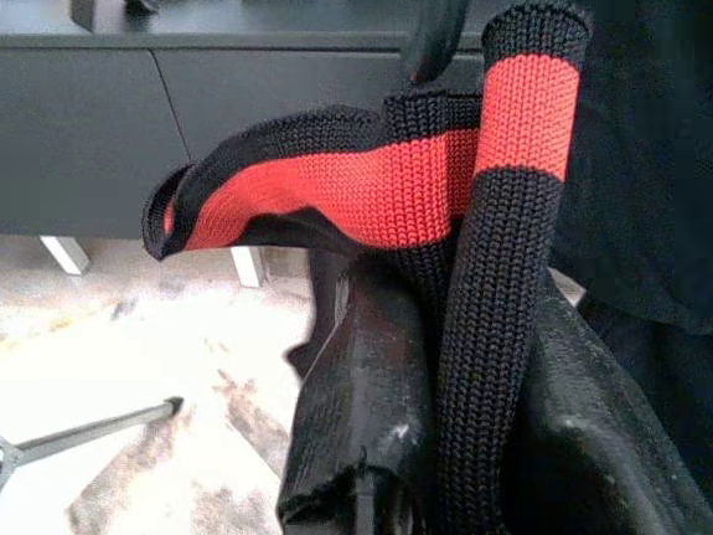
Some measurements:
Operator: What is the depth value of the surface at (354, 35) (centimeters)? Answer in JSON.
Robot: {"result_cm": 54.7}
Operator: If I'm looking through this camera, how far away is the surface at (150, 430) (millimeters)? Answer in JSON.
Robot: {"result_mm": 847}
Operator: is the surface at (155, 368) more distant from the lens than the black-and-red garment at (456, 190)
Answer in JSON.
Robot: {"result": true}
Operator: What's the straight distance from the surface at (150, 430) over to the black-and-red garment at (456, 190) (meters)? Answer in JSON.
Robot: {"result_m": 0.906}
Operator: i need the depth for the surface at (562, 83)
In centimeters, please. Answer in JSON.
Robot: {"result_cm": 6.1}
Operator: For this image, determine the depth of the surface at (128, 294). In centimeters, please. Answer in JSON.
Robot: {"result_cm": 104.6}
